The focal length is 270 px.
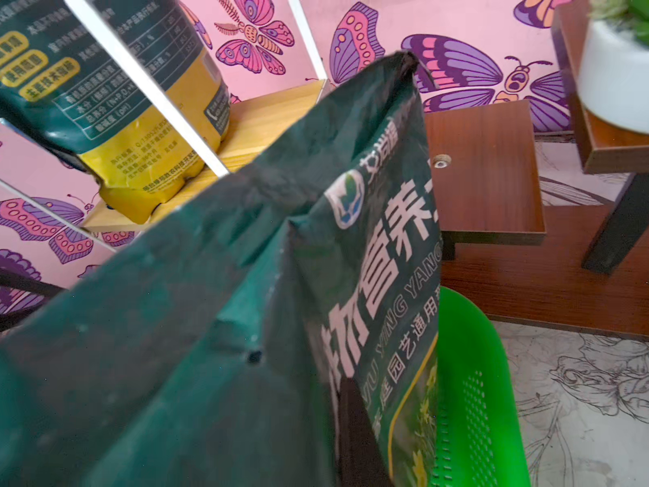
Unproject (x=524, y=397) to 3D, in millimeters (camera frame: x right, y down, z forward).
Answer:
(202, 144, 265)

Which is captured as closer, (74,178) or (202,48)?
(202,48)

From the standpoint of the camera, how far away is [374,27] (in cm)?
44.9

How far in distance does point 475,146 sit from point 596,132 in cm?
12.2

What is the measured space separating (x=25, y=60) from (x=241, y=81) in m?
0.58

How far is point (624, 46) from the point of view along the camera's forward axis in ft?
0.33

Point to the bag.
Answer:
[212,338]

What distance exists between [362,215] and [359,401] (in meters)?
0.06

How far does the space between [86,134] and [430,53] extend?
18.43 inches

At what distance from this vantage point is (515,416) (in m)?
0.19

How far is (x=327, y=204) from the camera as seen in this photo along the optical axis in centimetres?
9.4

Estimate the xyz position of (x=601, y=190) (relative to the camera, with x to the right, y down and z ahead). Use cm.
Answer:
(36.5, -6.5, 33.5)

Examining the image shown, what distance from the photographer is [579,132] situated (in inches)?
5.57

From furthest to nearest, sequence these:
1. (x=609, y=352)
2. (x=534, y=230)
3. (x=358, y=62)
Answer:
(x=358, y=62), (x=609, y=352), (x=534, y=230)

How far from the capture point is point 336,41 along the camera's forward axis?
0.50m

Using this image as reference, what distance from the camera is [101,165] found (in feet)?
0.81

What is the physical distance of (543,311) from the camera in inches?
11.15

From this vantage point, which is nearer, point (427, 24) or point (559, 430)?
point (559, 430)
